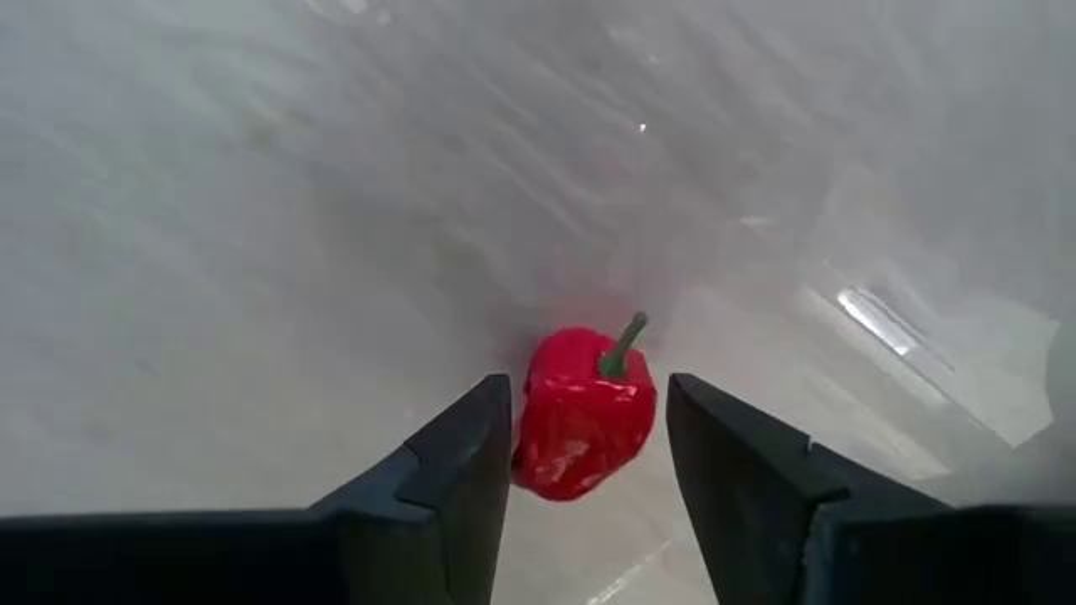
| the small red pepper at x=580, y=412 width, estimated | 2.3 centimetres |
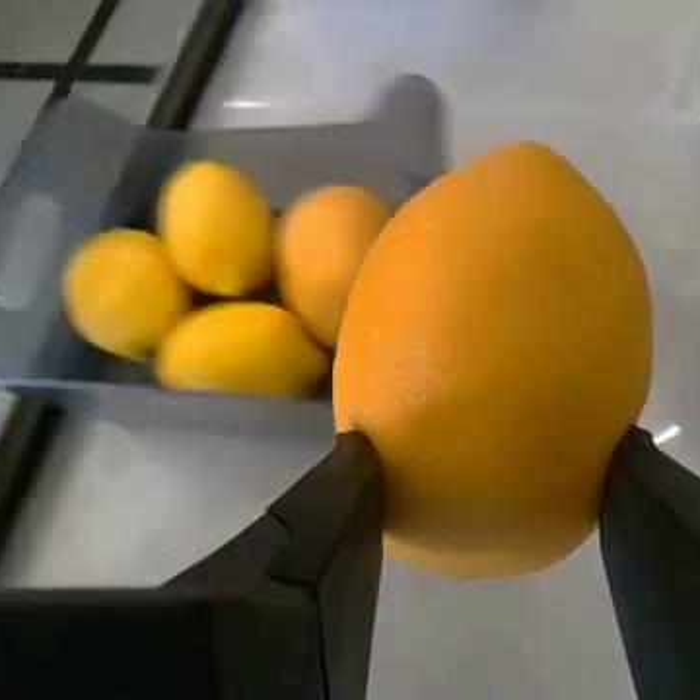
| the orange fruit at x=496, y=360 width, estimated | 5.1 centimetres |
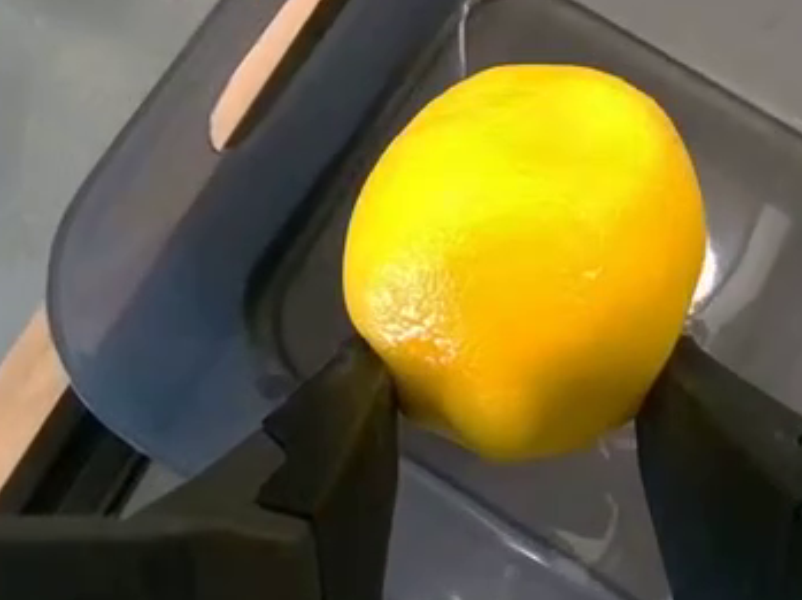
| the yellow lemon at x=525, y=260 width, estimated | 4.5 centimetres |
